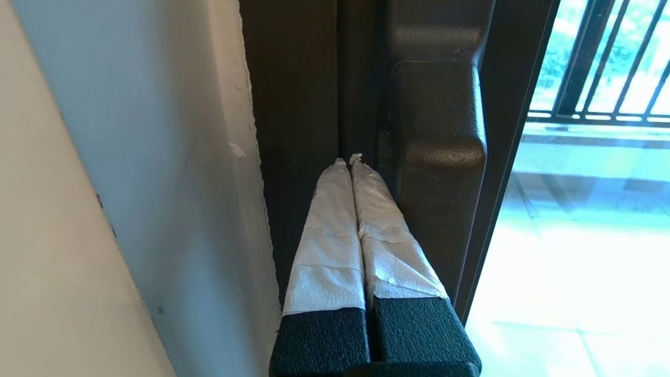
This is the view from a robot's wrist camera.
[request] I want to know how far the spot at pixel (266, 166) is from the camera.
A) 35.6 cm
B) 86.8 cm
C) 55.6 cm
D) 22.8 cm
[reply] D) 22.8 cm
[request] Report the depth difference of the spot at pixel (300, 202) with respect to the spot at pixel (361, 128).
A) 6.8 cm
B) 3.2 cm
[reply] B) 3.2 cm
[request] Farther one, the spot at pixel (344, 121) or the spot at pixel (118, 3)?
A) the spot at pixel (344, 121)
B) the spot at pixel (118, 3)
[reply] A) the spot at pixel (344, 121)
